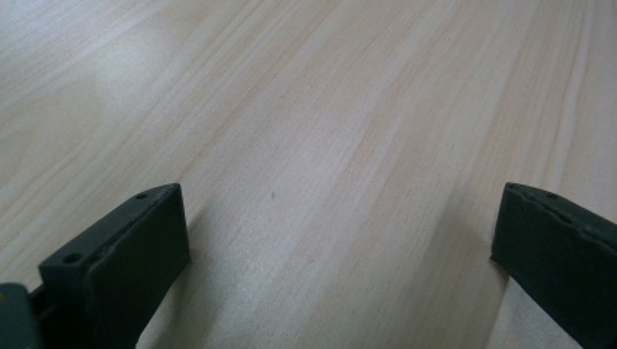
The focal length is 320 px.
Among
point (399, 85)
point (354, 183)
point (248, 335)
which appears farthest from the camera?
point (399, 85)

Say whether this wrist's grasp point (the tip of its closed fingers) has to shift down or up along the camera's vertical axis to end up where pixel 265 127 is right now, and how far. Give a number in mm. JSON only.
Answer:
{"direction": "up", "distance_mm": 25}

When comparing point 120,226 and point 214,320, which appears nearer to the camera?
point 120,226

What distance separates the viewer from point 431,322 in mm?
88

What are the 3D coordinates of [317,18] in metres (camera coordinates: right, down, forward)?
(0.004, -0.073, 0.146)

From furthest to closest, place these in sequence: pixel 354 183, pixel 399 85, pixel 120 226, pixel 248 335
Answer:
pixel 399 85 → pixel 354 183 → pixel 248 335 → pixel 120 226

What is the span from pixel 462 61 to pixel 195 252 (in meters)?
0.128

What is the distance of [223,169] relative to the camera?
0.110m

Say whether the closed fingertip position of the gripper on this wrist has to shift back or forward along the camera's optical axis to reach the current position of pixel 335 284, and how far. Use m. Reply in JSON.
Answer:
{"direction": "back", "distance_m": 0.021}

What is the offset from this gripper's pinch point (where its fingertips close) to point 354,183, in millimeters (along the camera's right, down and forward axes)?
(6, -4, -6)

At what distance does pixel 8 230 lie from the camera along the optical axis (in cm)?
10.0

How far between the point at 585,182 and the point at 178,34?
6.69 inches

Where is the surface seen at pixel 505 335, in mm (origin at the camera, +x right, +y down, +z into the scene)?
(54, 44, 86)

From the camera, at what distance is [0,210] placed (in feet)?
0.337

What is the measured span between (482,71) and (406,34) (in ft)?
0.119

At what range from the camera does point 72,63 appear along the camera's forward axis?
0.433 feet

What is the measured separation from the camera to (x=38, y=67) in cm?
13.1

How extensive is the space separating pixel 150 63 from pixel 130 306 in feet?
0.348

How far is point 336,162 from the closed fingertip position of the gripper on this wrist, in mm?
12

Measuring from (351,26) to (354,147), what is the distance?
0.212ft

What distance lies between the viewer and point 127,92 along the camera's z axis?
0.412 ft

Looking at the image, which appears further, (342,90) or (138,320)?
(342,90)

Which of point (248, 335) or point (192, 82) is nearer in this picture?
point (248, 335)

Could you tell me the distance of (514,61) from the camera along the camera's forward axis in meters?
0.134

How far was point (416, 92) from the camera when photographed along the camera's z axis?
12.6 cm

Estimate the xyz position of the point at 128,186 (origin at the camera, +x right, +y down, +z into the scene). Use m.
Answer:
(-0.061, 0.004, 0.107)
